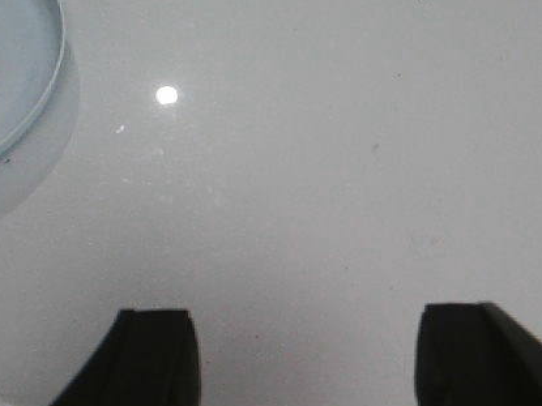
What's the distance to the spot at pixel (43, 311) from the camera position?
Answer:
roughly 32 cm
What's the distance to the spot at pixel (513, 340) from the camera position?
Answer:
roughly 9 cm
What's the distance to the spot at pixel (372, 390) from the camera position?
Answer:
roughly 31 cm
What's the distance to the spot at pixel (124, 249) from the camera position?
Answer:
roughly 33 cm
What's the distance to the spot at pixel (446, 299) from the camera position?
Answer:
roughly 33 cm
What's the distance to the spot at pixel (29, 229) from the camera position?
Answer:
roughly 33 cm
